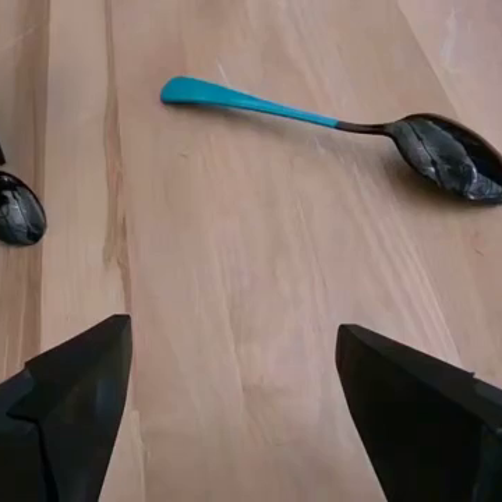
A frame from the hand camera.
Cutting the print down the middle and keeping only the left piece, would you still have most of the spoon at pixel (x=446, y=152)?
no

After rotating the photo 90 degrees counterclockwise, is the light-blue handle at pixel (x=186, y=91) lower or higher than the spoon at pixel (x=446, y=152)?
lower

